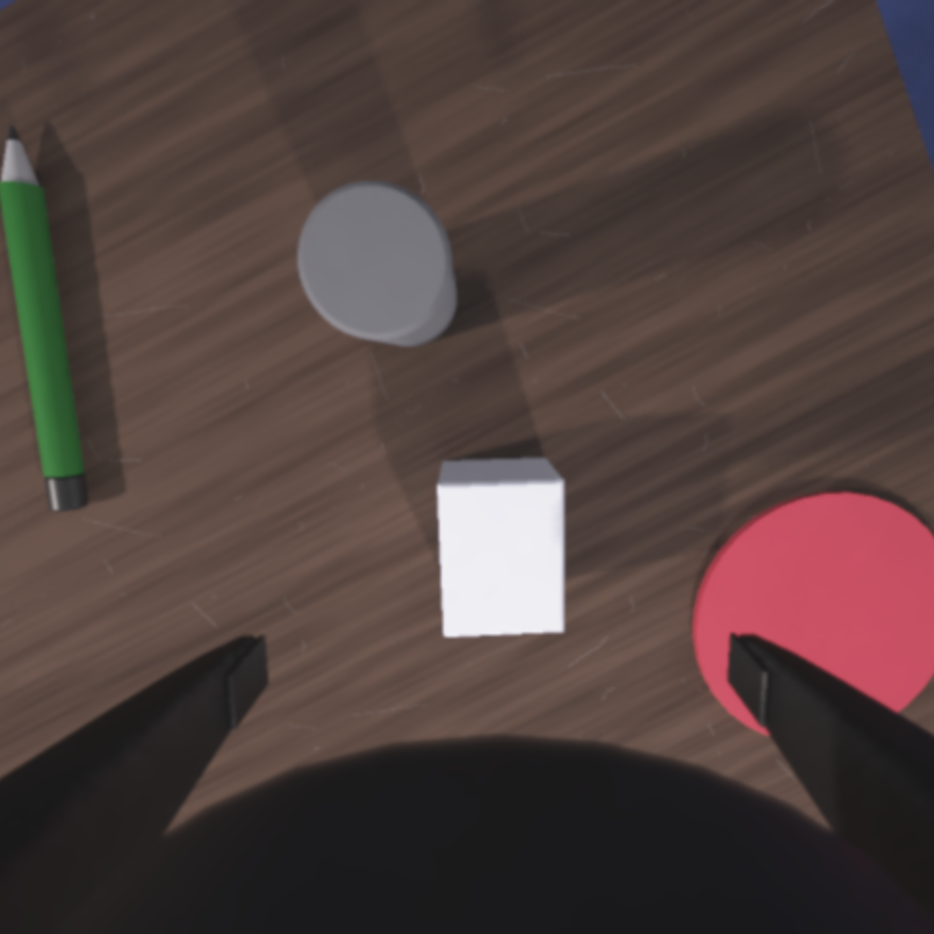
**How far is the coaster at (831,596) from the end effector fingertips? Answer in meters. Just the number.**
0.159

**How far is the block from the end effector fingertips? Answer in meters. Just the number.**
0.050

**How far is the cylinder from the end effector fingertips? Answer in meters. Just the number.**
0.089

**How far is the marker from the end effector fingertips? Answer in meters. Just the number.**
0.177

